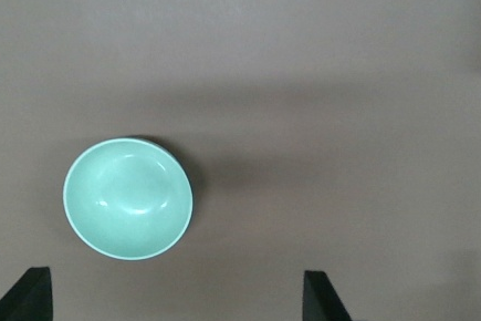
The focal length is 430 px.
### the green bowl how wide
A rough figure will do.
13 cm

